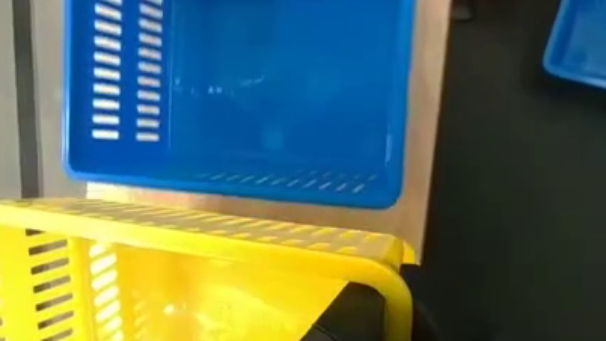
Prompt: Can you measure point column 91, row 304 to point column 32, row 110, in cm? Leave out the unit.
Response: 119.4

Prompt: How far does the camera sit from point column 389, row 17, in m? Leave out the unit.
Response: 0.234

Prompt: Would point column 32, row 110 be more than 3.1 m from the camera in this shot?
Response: No.

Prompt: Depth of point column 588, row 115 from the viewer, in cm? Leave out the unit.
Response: 33.2

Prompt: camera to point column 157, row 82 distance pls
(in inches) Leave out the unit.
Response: 10.6

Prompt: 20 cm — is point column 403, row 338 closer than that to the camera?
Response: Yes.

